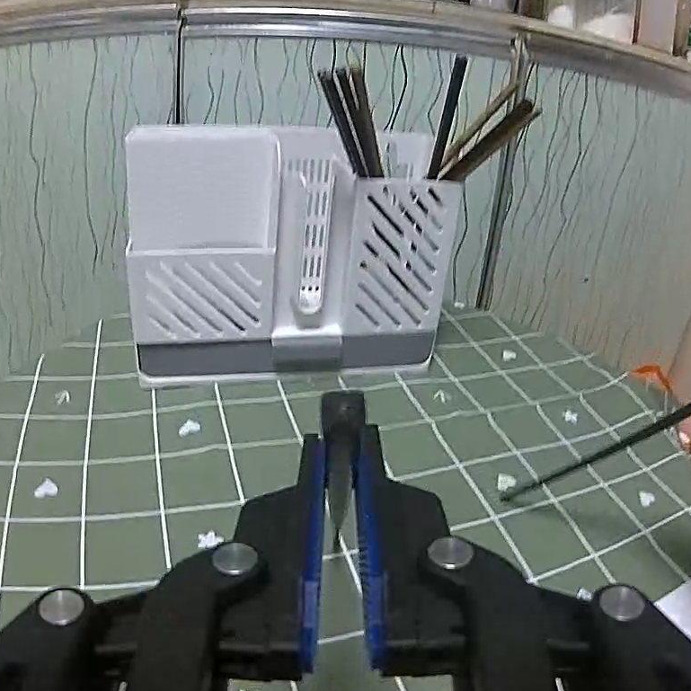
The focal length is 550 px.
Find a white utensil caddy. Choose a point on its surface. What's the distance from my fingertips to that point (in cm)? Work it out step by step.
Where the fingertips would meet: at (333, 461), depth ~ 13.1 cm
White utensil caddy: at (262, 260), depth ~ 37.9 cm
Forward = object depth - fingertip depth = 37.9 - 13.1 = 24.8 cm
Right of the fingertips ~ -4.9 cm
Down from the fingertips ~ -7.4 cm
Straight-line distance = sqrt(forward**2 + right**2 + down**2) = sqrt(24.8**2 + (-4.9)**2 + (-7.4)**2) = 26.3 cm
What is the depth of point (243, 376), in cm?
42.3
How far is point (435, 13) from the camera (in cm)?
63.7
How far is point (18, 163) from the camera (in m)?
0.69
